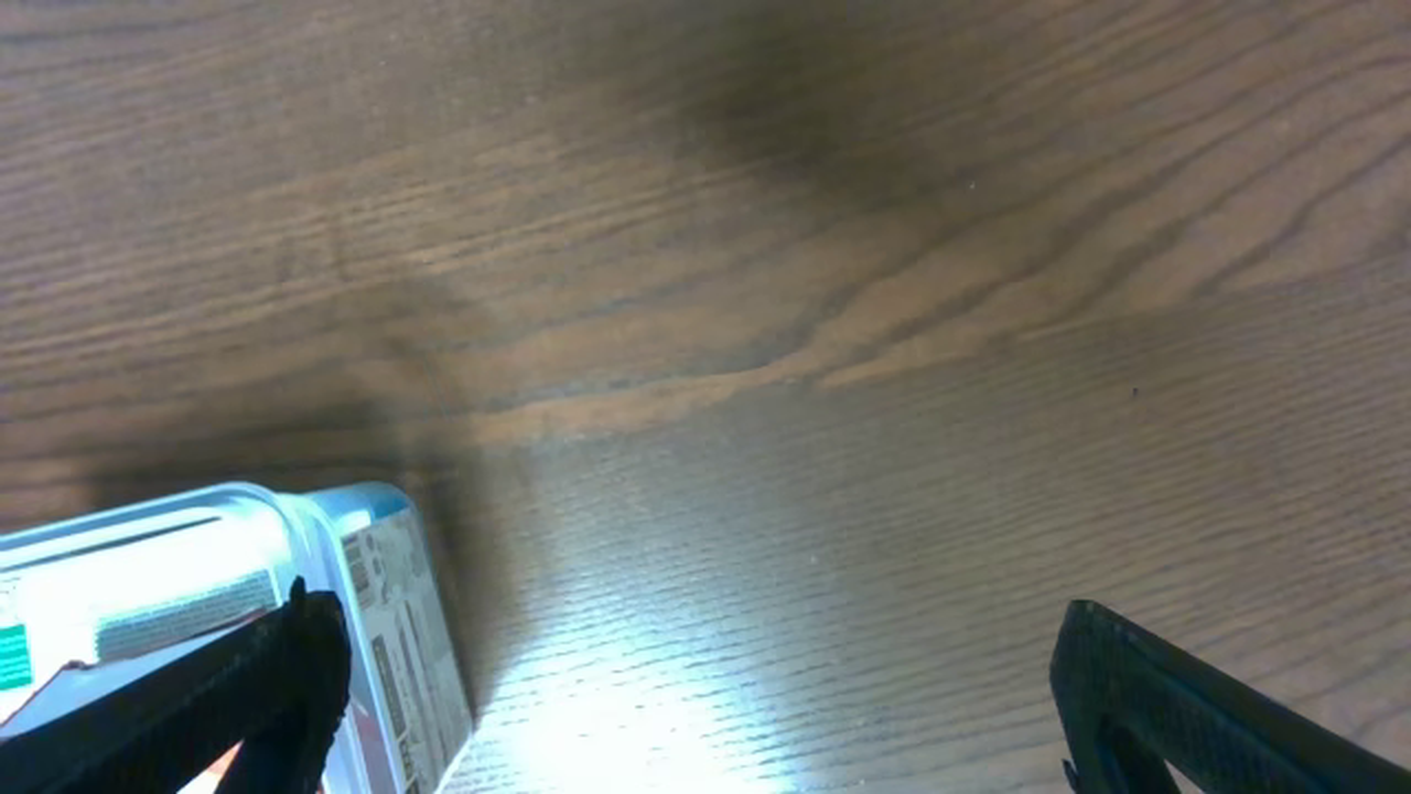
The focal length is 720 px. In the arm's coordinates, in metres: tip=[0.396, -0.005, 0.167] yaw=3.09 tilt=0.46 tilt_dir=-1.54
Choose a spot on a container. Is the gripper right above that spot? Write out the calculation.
Container: pixel (124, 581)
Going straight down, the gripper lands at: (721, 502)
Gap right in the image ≈ -0.183 m
Gap up in the image ≈ -0.019 m
Image right, in the arm's axes = (cos(yaw), sin(yaw)) = (cos(3.09), sin(3.09)) = (-0.999, 0.052)
Image up, in the arm's axes = (-sin(yaw), cos(yaw)) = (-0.052, -0.999)
Move = gap right · image right + gap up · image up = -0.183 · (-0.999, 0.052) + (-0.019) · (-0.052, -0.999) = (0.184, 0.009) m
Goal = tip + move = (0.396, -0.005) + (0.184, 0.009) = (0.580, 0.004) m
Distance to move = √(0.184² + 0.009²) = 0.184 m
Lined up (within 0.02 m)? 0.184 ≥ 0.02, so no
